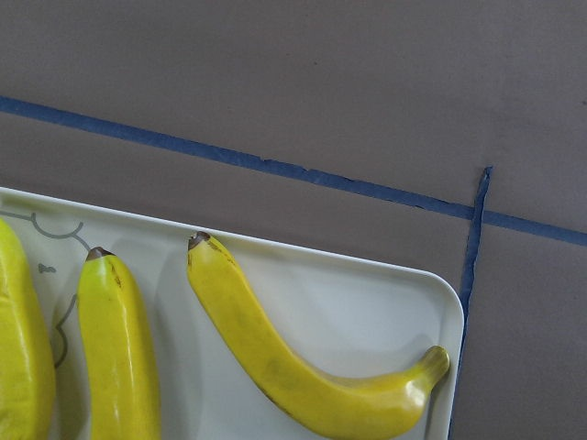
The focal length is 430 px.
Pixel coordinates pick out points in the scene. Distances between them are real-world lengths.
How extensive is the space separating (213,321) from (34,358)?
0.099 m

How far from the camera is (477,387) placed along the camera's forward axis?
311mm

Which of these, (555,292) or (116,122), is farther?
(555,292)

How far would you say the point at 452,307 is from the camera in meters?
0.303

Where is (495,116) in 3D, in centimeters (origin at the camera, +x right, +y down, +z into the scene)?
(15.5, -8.1, 32.8)

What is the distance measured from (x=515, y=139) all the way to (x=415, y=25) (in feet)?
0.385

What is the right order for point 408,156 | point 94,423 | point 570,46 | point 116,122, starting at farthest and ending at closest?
point 570,46
point 408,156
point 116,122
point 94,423

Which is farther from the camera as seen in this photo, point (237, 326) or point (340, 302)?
point (340, 302)

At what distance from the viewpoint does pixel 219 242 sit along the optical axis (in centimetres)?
26.8

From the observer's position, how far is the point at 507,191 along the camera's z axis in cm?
32.6

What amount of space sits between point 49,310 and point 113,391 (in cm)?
7.3

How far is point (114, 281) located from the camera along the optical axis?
246 millimetres

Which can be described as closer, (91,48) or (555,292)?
(91,48)

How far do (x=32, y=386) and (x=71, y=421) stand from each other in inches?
1.81

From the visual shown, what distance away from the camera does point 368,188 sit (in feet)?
1.013

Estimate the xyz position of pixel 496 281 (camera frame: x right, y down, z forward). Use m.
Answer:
(0.152, 0.045, 0.319)

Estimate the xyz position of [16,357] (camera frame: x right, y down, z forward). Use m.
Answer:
(-0.151, 0.074, 0.232)

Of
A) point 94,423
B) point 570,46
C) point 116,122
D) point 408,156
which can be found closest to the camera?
point 94,423

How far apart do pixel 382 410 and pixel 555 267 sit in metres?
0.179

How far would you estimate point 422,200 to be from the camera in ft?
1.031

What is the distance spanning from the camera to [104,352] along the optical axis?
0.238 m

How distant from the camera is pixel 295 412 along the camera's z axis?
25.2 centimetres

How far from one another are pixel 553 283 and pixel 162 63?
1.083ft
